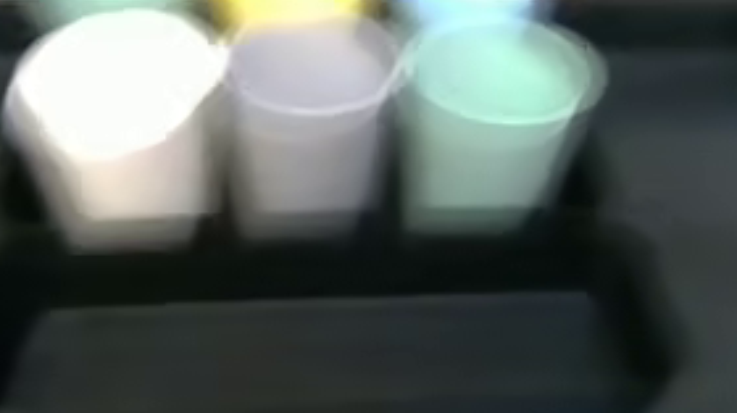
Input: Less than 50 centimeters from the camera: is that where pixel <153, 145> is?
Output: Yes
Input: Report the point-to-point distance between the rack near <314, 369> and pixel <538, 103>. Use cm. Digits only.
Output: 14.1
Input: Which object, pixel <646, 332> or pixel <522, 17>, has more distance to the camera?
Output: pixel <522, 17>
Input: How far is pixel <290, 148> located from pixel <685, 351> in cm? Digits only.
Output: 18.4
Input: Give me the range from the camera to the rack near <314, 369>. Use cm. Digits only.
Output: 34.0
Input: is pixel <685, 351> further away than 20 centimeters from cam
Output: Yes
